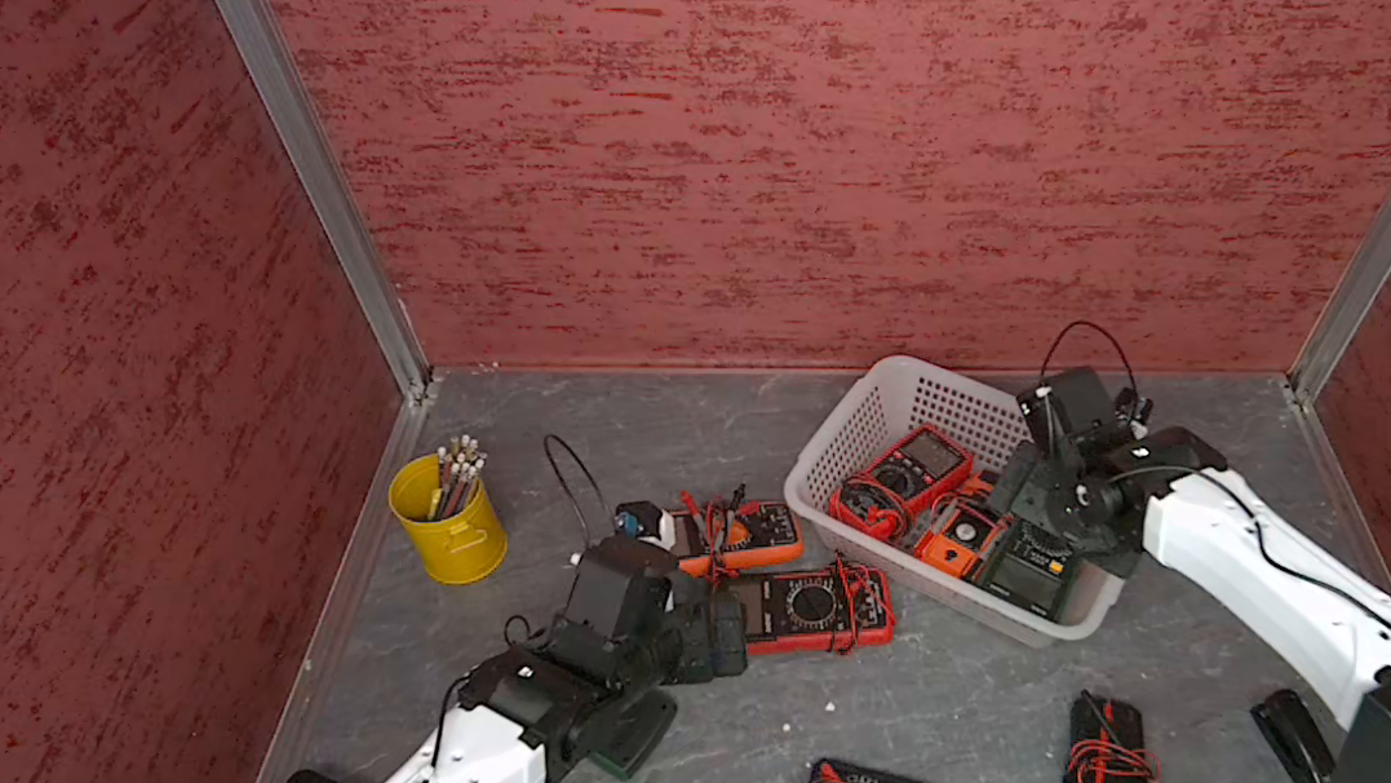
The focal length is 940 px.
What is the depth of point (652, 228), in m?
1.096
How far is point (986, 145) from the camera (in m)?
1.004
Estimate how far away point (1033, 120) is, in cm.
98.1
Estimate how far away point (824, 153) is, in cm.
101.1
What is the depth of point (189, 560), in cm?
83.8
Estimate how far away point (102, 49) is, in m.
0.730
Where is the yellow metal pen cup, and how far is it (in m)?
(466, 547), 0.972 m
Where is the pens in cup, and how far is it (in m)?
(461, 459), 0.912 m
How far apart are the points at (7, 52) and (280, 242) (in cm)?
33.5
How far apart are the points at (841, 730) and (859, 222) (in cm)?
56.8
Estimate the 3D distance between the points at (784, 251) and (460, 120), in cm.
37.8
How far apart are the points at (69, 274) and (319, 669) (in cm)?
48.1
